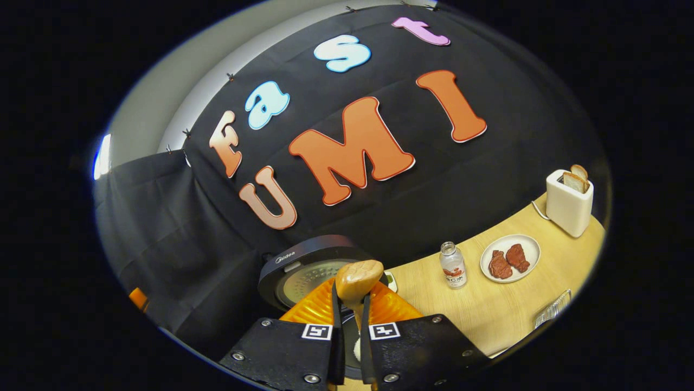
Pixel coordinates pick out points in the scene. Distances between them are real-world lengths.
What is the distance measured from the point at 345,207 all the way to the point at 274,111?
1.723ft

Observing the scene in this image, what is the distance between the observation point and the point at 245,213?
83.0 centimetres

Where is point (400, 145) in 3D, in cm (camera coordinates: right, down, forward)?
(17.1, -20.0, 51.6)

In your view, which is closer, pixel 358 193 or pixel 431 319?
pixel 431 319

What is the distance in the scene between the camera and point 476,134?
43.0 cm

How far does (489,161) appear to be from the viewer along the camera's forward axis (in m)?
0.446

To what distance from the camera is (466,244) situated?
1.733 feet

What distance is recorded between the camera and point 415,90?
1.414 ft

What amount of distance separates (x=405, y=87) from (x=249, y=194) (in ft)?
2.791

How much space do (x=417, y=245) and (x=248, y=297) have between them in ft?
2.924

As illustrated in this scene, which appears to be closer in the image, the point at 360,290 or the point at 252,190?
the point at 360,290

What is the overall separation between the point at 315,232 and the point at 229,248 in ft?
1.766

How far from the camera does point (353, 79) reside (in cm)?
46.0

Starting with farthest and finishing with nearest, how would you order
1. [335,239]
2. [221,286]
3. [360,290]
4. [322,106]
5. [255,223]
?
[255,223] > [221,286] > [322,106] > [335,239] > [360,290]

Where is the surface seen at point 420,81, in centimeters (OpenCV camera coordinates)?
(24.3, -45.1, 41.0)

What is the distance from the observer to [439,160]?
503mm

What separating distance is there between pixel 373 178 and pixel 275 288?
0.472 meters

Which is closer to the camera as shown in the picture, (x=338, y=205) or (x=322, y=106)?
(x=322, y=106)

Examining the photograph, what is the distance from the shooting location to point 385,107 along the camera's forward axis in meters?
0.478

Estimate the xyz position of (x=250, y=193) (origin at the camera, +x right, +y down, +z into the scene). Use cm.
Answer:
(-48.3, -3.7, 75.2)

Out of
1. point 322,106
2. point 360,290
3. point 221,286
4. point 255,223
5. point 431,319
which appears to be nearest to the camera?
point 431,319

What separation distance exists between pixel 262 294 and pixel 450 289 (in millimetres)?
493

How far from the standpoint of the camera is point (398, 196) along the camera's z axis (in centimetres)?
57.9
